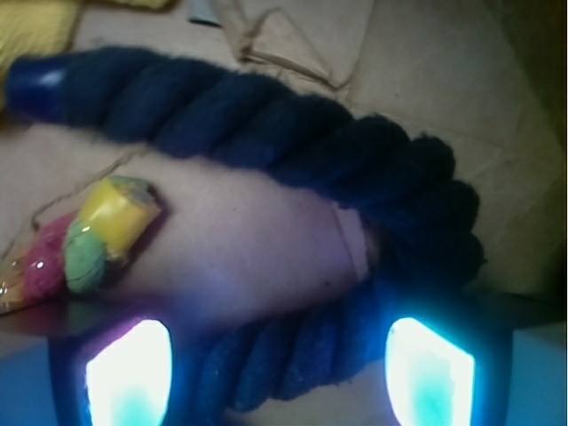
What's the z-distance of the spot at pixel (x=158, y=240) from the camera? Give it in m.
0.065 meters
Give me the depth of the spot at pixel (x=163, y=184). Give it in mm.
63 millimeters
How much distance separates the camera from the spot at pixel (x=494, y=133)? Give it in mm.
60 millimeters
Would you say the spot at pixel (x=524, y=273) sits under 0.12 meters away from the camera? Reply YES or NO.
YES
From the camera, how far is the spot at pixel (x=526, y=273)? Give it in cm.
6.5 centimeters
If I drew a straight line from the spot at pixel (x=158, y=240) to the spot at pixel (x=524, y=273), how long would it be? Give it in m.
0.086 meters
